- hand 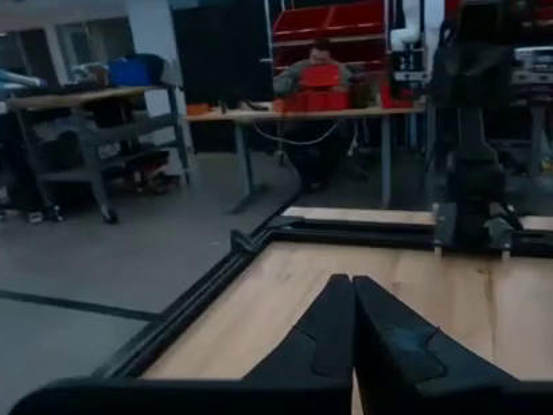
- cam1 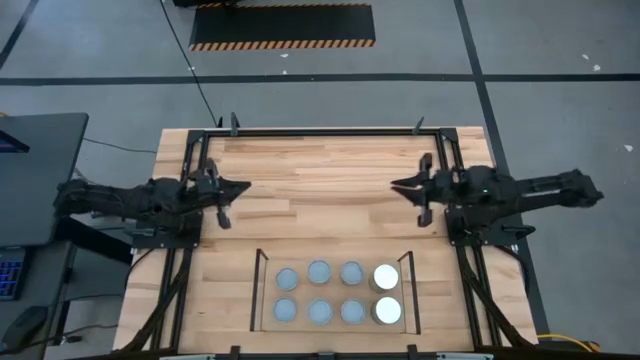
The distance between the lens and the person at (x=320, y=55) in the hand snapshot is 3.1 metres.
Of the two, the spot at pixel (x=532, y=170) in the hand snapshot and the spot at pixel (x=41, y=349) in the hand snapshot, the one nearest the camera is the spot at pixel (x=41, y=349) in the hand snapshot.
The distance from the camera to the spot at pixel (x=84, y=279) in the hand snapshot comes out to 2.6 metres.
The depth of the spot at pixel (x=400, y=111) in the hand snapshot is 2.6 metres.
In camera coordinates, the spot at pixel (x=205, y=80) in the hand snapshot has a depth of 4.5 metres.
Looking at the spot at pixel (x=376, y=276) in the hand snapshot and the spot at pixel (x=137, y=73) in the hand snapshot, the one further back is the spot at pixel (x=137, y=73) in the hand snapshot.
